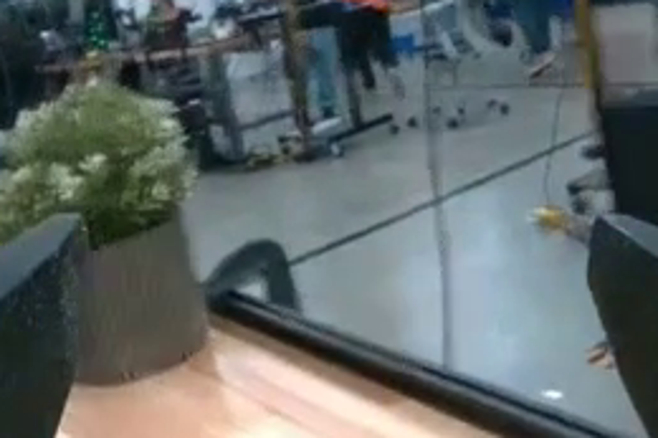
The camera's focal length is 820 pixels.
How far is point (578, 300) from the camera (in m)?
2.62
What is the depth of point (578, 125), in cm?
468.6
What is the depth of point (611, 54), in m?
3.16
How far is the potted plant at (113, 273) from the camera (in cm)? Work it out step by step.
Actual span ≈ 23.1 cm
Opposite edges: (59, 97), (145, 375)
Span in pixels = √((145 - 59)² + (375 - 97)²) = 291 px
Distance from the camera = focal length · actual span / span in pixels = 820 · 23.1 / 291 = 65.1 cm
